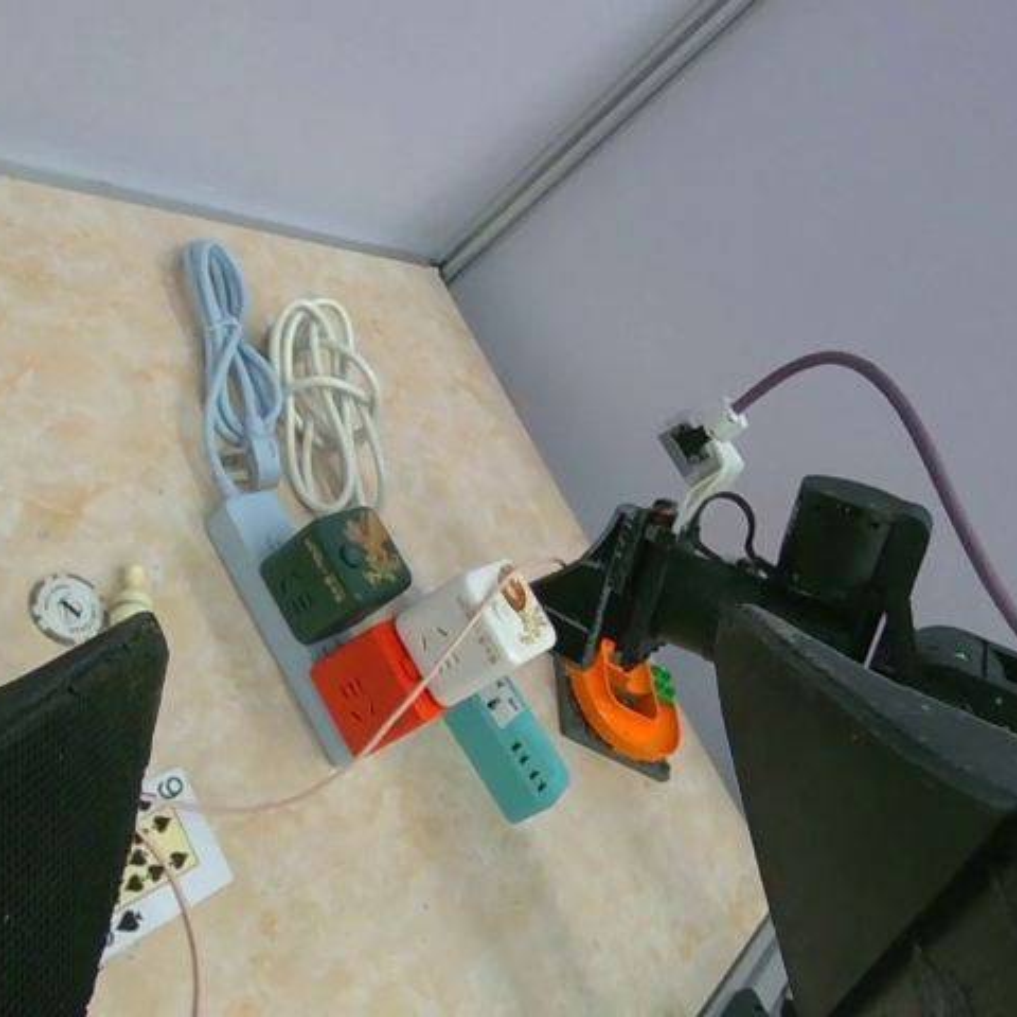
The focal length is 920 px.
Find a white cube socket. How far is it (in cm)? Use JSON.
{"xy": [507, 640], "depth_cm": 46.9}
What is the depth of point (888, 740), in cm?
9.2
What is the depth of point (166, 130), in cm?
66.8
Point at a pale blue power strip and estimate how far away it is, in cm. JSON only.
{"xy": [494, 729], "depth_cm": 61.3}
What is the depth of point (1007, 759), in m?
0.085
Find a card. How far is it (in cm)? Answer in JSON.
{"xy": [176, 831], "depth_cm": 44.8}
